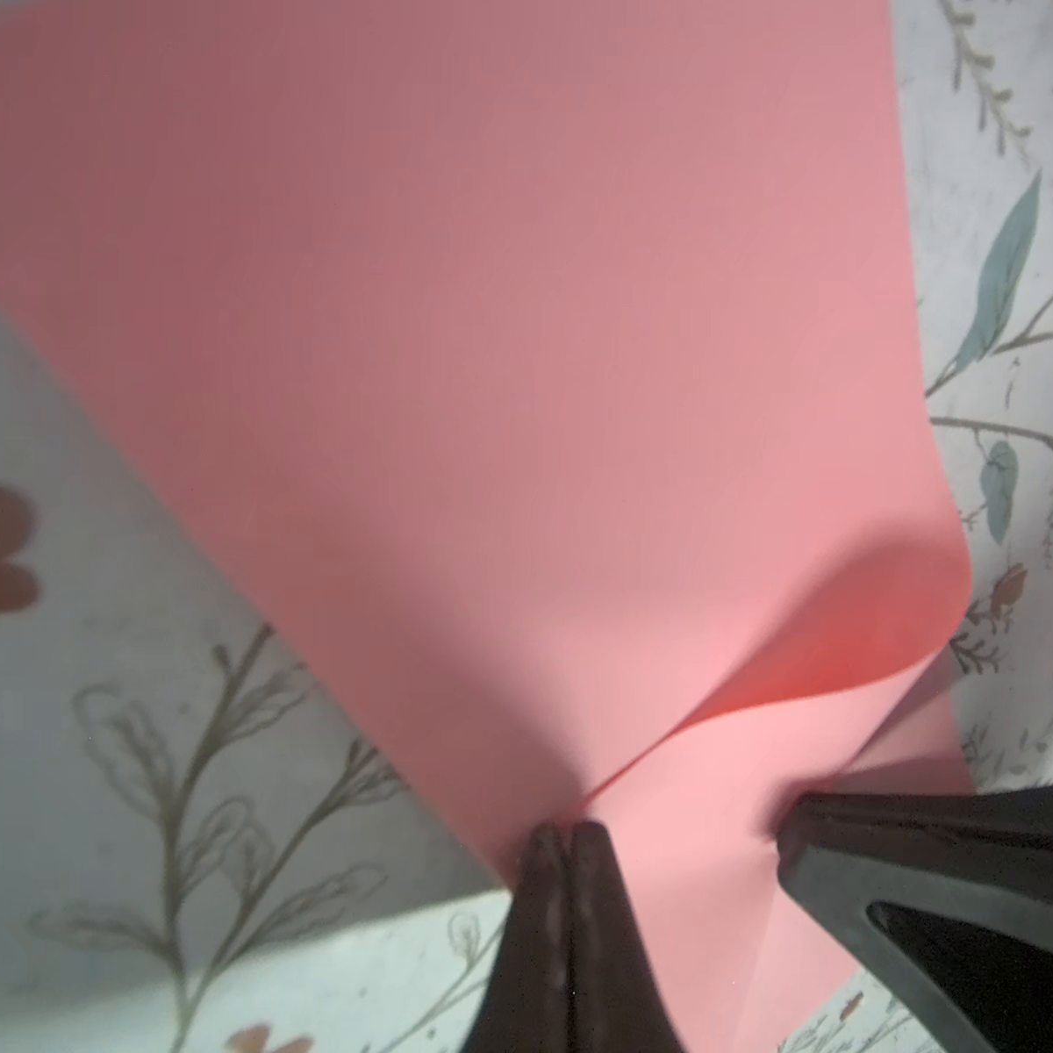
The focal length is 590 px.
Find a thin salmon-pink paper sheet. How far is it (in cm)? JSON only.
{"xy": [461, 282], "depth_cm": 6.3}
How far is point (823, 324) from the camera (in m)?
0.086
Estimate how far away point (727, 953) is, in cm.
12.7
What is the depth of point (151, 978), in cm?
7.5
